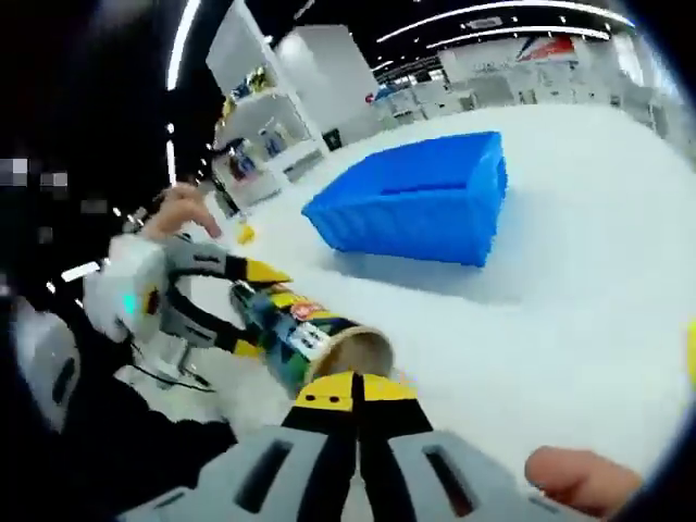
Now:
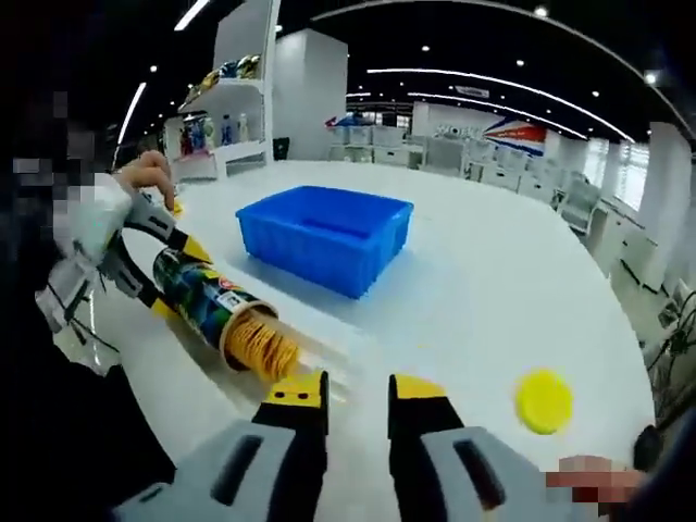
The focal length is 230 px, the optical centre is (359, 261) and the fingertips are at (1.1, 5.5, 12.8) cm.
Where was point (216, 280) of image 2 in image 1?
[289, 308]
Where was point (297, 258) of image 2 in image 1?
[389, 236]
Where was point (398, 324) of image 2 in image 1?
[543, 279]
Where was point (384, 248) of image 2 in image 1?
[490, 192]
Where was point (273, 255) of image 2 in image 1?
[359, 241]
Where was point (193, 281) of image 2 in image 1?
[262, 315]
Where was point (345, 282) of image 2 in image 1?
[460, 246]
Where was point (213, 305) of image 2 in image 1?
[287, 348]
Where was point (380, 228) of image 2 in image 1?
[475, 171]
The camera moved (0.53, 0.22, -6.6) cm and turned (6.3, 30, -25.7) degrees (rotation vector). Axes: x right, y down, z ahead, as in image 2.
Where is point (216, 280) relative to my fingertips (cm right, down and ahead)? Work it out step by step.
Same point in image 1: (289, 308)
Lens distortion: too large to triangulate
Estimated depth: about 18.4 cm
Right of the camera: about -13.3 cm
Down from the camera: about 1.7 cm
Offset = (right, down, depth) - fingertips = (-13.3, 1.7, 18.4) - (1.1, 5.5, 12.8) = (-14.4, -3.8, 5.6) cm
If I closed now, would that point be between the fingertips? no
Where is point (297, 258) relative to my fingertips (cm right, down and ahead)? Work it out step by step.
Same point in image 1: (389, 236)
Lens distortion: too large to triangulate
Estimated depth: about 28.7 cm
Right of the camera: about -7.9 cm
Down from the camera: about -0.5 cm
Offset = (right, down, depth) - fingertips = (-7.9, -0.5, 28.7) - (1.1, 5.5, 12.8) = (-9.0, -6.0, 15.9) cm
If I closed now, would that point be between the fingertips? no
